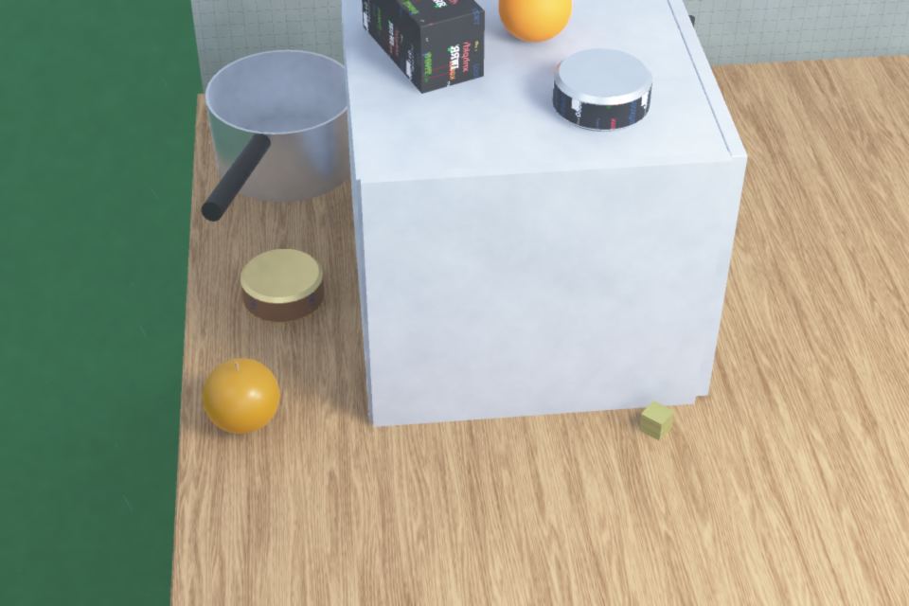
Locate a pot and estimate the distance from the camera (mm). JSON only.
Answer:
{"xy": [277, 107], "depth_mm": 1761}

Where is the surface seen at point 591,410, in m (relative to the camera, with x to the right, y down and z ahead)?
(0.132, 0.103, 1.410)

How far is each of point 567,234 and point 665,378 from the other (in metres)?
0.211

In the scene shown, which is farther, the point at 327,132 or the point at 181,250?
the point at 181,250

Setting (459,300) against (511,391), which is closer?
(459,300)

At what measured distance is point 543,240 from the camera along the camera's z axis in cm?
126.2

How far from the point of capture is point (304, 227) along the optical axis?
5.315ft

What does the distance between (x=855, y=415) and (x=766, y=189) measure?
0.356 metres

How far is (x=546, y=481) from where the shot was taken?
4.411ft

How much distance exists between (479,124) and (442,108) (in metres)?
0.040

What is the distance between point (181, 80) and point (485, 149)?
1.865 meters

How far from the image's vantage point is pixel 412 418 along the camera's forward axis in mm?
1393

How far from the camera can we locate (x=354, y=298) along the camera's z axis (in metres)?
1.532

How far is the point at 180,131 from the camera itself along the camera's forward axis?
2.846 meters

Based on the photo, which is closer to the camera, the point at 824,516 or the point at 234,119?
the point at 824,516

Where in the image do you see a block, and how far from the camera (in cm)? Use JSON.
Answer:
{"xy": [656, 420], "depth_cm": 137.1}

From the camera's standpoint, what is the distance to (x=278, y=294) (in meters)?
1.485

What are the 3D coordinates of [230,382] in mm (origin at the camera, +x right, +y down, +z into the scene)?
(-206, 73, 1349)

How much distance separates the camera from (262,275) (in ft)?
4.943
